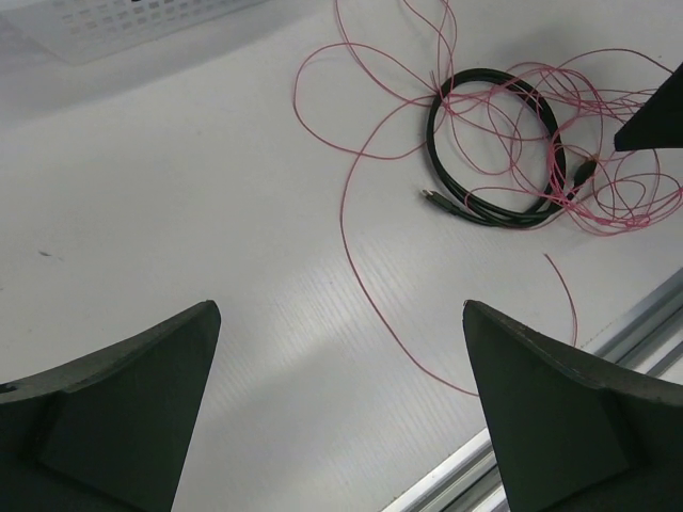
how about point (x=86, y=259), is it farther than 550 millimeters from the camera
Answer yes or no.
No.
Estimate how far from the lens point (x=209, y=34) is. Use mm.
325
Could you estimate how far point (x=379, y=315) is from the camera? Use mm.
314
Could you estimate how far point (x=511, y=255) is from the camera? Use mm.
346
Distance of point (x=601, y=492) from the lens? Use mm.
72
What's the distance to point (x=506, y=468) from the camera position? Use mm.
112
